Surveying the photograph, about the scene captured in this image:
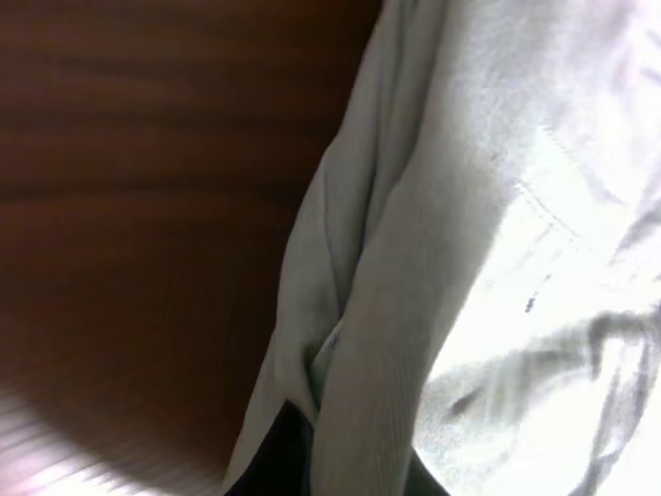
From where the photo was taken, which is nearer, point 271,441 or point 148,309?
point 271,441

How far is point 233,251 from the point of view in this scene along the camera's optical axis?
4.92 inches

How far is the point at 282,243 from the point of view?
0.435 ft

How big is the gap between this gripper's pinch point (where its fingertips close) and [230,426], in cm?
5.3

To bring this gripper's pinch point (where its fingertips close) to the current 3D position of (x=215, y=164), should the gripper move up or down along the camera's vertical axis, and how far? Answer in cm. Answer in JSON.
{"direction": "up", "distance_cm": 5.6}

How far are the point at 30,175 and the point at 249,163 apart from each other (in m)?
0.05

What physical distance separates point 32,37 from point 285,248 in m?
0.08

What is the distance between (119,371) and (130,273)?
0.03 meters

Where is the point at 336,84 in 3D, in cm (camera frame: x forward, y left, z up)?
(13.3, -0.2, 4.8)

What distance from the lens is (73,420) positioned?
0.11 m

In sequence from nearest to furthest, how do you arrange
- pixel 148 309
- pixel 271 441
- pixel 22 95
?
pixel 271 441, pixel 22 95, pixel 148 309

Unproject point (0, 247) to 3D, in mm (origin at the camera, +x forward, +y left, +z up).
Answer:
(97, 72, 0)

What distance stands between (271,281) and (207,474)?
0.06 meters

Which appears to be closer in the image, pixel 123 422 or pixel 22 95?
pixel 22 95

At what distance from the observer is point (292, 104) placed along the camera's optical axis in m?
0.13

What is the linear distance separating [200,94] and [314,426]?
8.4 centimetres

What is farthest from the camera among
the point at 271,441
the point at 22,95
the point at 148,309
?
the point at 148,309

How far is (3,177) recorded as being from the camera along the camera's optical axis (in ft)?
0.31

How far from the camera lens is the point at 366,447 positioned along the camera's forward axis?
0.223ft

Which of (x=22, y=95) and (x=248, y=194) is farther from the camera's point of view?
(x=248, y=194)

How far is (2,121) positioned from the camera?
0.09 meters

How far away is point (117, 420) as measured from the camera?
0.12 metres

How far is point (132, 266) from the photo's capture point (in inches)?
4.41

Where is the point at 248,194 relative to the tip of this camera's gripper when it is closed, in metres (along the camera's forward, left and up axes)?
(0.029, 0.023, 0.049)

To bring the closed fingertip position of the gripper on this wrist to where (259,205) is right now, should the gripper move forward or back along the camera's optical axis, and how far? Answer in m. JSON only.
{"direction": "forward", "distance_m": 0.031}

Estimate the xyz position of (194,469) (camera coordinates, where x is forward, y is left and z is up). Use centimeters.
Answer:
(13.0, 4.0, -6.5)
